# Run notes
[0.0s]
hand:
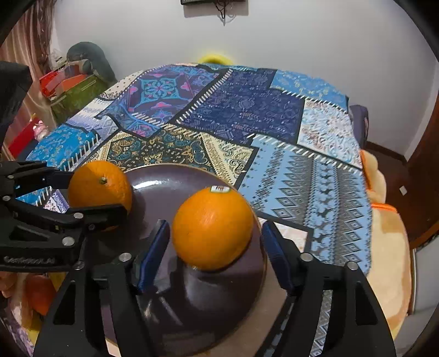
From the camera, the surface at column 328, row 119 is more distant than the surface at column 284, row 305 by 0.146m.
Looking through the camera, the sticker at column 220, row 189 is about 0.127m away.
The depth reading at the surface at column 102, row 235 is 0.143m.
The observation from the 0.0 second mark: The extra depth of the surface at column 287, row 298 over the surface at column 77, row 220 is 0.032m.
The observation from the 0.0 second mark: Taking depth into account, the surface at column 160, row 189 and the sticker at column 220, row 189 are 0.080m apart.
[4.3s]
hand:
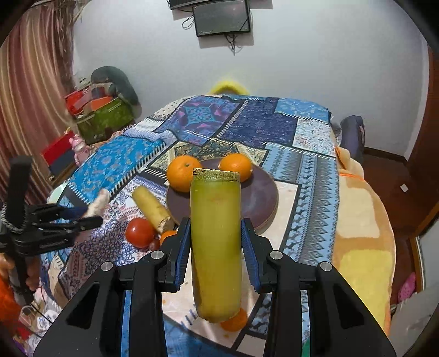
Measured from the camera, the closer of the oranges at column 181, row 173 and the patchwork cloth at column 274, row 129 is the oranges.
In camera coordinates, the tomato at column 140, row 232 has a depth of 0.225m.
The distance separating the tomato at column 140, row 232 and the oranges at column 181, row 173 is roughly 0.117m.
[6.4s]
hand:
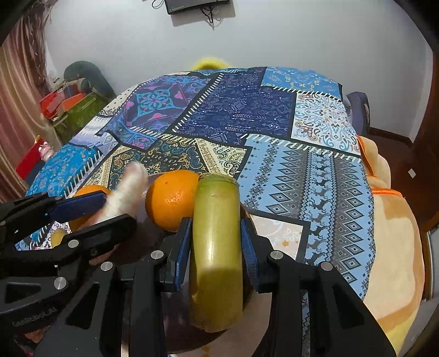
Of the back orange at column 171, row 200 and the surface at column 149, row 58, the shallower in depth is the back orange at column 171, row 200.
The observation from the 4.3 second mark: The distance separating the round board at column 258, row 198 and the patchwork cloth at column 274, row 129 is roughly 0.267m.
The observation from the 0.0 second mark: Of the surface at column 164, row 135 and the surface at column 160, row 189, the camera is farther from the surface at column 164, row 135.
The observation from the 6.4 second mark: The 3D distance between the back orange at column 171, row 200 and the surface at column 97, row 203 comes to 0.067m.
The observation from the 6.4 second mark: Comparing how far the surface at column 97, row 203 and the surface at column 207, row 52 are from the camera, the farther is the surface at column 207, row 52.
